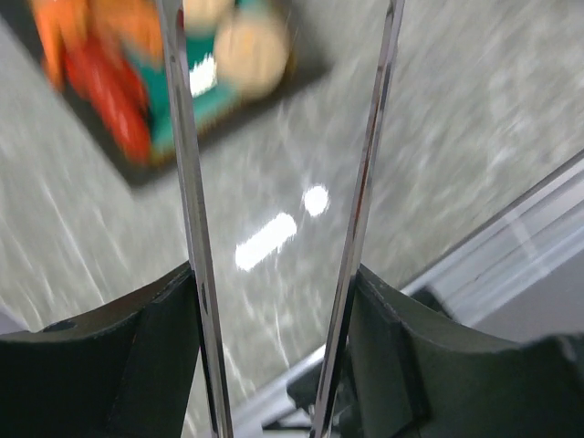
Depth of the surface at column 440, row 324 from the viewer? 8.2 cm
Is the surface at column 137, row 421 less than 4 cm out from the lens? no
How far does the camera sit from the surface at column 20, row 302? 36.4 cm
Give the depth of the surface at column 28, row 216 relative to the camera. 34.0 cm
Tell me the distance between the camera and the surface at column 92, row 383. 6.3 cm
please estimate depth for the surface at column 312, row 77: 30.0 cm
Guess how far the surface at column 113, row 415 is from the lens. 7.3 cm
